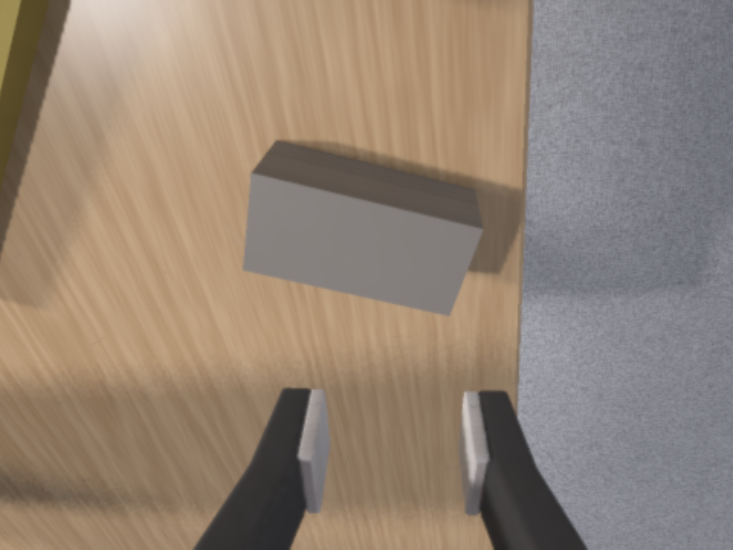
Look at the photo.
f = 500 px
From where this photo was taken, how far away is pixel 634,242?
=> Roughly 1016 mm
Is pixel 677,423 out past 3000 mm from the camera?
=> No
Roughly how far is the block at 359,228 from pixel 619,359 in the actual scene?
=> Roughly 1230 mm
depth of pixel 510,69
=> Roughly 158 mm
depth from camera for the block at 359,228
=> Roughly 161 mm
What's the 3D distance pixel 634,242 to pixel 510,69?
=> Roughly 1003 mm
How far is pixel 177,364 from me, looking through this camera?
=> Roughly 247 mm
